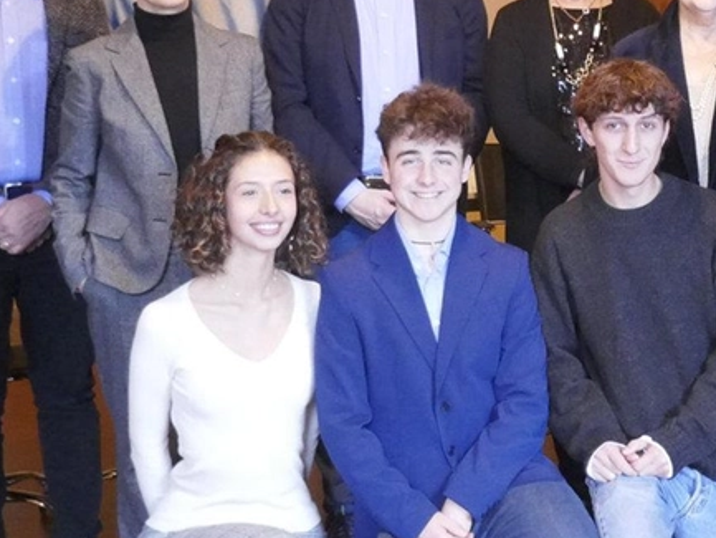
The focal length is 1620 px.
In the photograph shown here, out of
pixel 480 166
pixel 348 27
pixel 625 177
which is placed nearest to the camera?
pixel 625 177

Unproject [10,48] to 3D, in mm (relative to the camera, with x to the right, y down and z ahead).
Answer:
(-771, -496, 3771)

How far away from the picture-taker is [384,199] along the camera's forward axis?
3.64 metres

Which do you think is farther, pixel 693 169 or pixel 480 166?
pixel 480 166

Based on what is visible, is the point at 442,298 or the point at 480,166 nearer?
the point at 442,298

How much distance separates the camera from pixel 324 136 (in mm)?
3771

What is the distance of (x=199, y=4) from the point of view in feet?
13.8

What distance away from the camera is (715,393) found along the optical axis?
321 centimetres

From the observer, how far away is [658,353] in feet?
10.6

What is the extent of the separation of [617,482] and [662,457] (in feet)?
0.35

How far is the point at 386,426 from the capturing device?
10.8 feet

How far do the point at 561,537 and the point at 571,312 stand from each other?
0.46 meters

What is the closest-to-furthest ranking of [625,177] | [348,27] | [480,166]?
1. [625,177]
2. [348,27]
3. [480,166]

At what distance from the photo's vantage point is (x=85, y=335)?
13.0ft

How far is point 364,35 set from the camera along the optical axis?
3.86 m

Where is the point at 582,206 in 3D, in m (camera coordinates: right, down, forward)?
(0.46, -0.13, 3.29)

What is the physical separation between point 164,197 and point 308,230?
1.20 ft

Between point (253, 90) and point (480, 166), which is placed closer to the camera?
point (253, 90)

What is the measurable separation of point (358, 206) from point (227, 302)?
52cm

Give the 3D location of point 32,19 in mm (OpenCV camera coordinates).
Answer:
(-731, -569, 3799)

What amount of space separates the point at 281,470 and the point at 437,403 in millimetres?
331

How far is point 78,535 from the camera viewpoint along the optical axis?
405cm

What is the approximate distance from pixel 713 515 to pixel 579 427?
1.10ft
